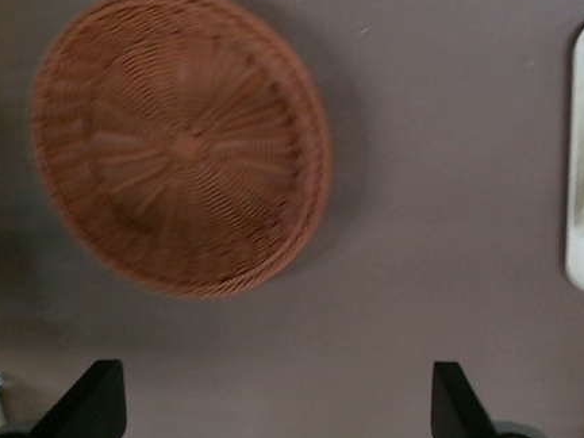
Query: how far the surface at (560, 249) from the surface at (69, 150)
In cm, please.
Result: Roughly 50.1 centimetres in a straight line.
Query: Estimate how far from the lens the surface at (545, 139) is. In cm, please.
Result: Somewhere near 47.2 centimetres.
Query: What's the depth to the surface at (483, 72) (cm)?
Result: The surface at (483, 72) sits about 46.1 centimetres away.
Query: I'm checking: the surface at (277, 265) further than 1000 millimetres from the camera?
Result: No
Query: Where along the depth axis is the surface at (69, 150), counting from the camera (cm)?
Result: It's about 53.9 centimetres away.
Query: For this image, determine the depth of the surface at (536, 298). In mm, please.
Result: That's 530 millimetres.
